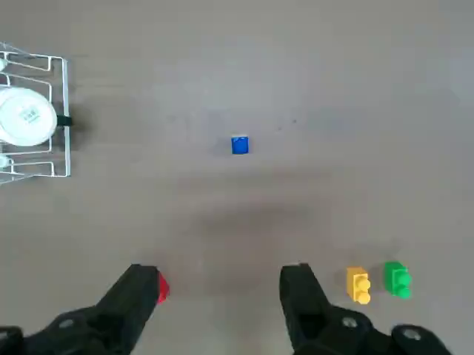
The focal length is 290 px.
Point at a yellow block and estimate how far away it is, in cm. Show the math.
Position in the image: (358, 286)
Opposite edges: (358, 266), (358, 302)
Apparent size = 302 − 266 = 36 px
Actual size ≈ 7.5 cm
Depth = focal length × actual size ÷ apparent size = 290 × 7.5 ÷ 36 = 60.4 cm
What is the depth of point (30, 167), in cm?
57.1
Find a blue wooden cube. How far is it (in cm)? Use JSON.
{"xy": [240, 145], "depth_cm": 53.2}
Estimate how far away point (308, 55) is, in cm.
55.9
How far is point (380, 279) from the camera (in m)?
0.65
